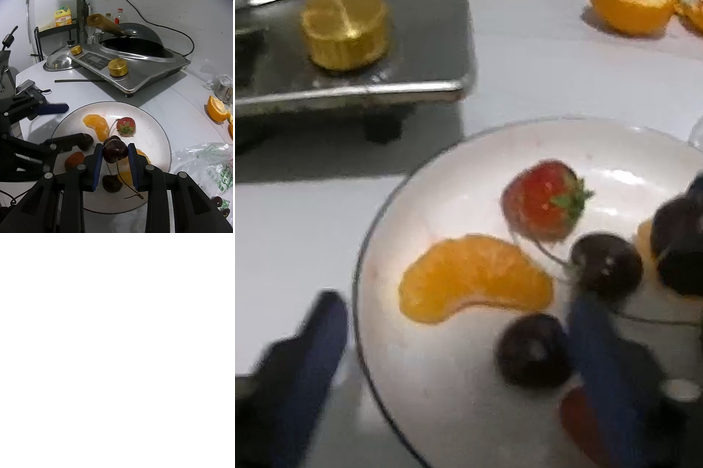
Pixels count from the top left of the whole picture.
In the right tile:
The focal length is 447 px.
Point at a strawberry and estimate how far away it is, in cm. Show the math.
Location: (545, 197)
Opposite edges: (515, 234), (574, 172)
Size in the image = √((574 − 515)² + (234 − 172)²) = 86 px
Actual size ≈ 3.6 cm
Depth = focal length × actual size ÷ size in the image = 447 × 3.6 ÷ 86 = 18.7 cm
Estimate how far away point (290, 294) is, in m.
0.180
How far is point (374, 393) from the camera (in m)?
0.114
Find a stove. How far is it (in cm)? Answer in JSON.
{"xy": [254, 62], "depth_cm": 19.4}
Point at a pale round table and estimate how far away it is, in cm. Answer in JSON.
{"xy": [239, 245], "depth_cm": 20.0}
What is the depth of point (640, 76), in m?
0.321
